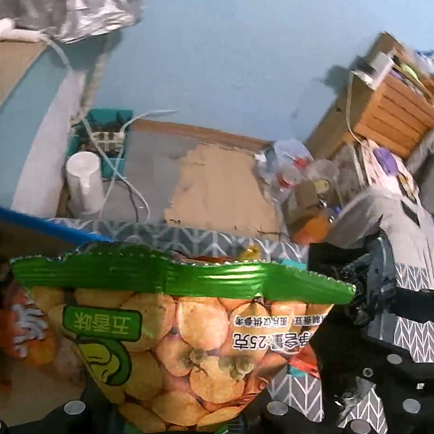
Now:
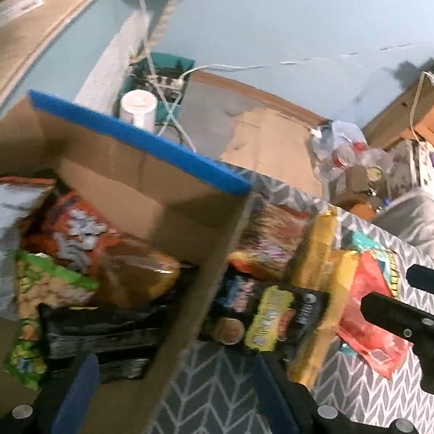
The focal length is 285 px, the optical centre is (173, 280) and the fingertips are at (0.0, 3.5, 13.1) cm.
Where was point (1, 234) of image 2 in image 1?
out of view
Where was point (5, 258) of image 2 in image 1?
out of view
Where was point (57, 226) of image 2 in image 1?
[6, 314]
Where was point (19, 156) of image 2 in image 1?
out of view
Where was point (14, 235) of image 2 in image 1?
out of view
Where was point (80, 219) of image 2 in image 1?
[23, 308]
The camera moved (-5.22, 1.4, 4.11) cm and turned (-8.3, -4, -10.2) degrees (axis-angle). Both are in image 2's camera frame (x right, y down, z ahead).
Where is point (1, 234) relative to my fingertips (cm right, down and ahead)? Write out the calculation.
Same point in image 1: out of view, so can't triangulate
Depth by eye: about 18.7 cm
Right of the camera: about -13.1 cm
Down from the camera: about -3.5 cm
From the fingertips = (right, down, depth) - fingertips = (-13.1, -3.5, 18.7) - (0.0, 3.5, 13.1) = (-13.1, -7.0, 5.6) cm
Between the fingers? no
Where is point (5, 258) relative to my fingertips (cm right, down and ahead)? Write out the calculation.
Same point in image 1: out of view, so can't triangulate
Depth by eye: about 20.0 cm
Right of the camera: about -13.5 cm
Down from the camera: about -1.8 cm
From the fingertips = (right, down, depth) - fingertips = (-13.5, -1.8, 20.0) - (0.0, 3.5, 13.1) = (-13.5, -5.3, 6.9) cm
Between the fingers? no
